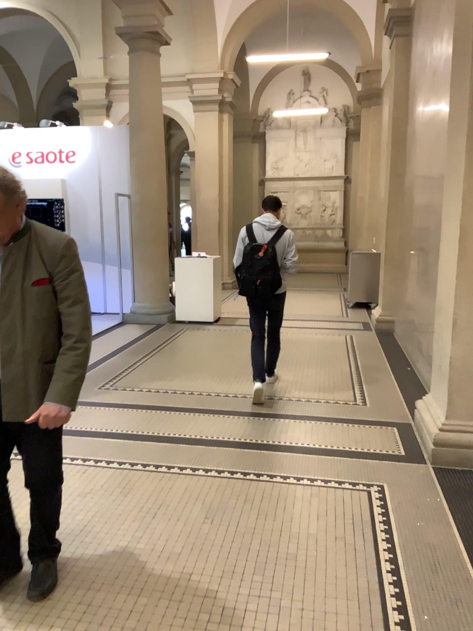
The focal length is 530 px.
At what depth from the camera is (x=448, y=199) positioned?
3.46m

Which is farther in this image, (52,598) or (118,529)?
(118,529)

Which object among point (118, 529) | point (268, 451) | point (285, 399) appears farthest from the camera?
point (285, 399)

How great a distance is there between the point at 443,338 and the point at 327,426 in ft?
3.54

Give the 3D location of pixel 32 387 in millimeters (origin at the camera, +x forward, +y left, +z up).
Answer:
(1930, 753, -269)

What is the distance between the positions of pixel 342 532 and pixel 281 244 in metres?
2.53

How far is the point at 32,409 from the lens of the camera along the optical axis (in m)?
1.95

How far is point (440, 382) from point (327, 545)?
1541mm

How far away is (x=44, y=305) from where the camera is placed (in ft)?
6.38

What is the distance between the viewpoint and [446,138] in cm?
352

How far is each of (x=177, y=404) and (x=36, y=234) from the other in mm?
2668

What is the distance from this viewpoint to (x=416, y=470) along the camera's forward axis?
325 centimetres

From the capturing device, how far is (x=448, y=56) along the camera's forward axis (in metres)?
3.44

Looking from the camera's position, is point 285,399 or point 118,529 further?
point 285,399

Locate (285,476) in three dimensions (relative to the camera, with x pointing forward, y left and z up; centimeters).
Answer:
(319, -29, -98)

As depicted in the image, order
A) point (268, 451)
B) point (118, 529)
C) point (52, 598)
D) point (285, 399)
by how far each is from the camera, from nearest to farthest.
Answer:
point (52, 598)
point (118, 529)
point (268, 451)
point (285, 399)

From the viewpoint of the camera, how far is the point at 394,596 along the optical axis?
7.09 ft

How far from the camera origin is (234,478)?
316cm

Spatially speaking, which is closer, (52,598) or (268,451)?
(52,598)

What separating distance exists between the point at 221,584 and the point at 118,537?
2.00 feet

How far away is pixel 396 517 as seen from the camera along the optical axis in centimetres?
273

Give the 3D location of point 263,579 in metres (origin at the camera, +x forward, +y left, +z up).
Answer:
(2.26, -0.11, -1.14)

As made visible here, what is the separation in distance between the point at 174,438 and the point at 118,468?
1.82 ft
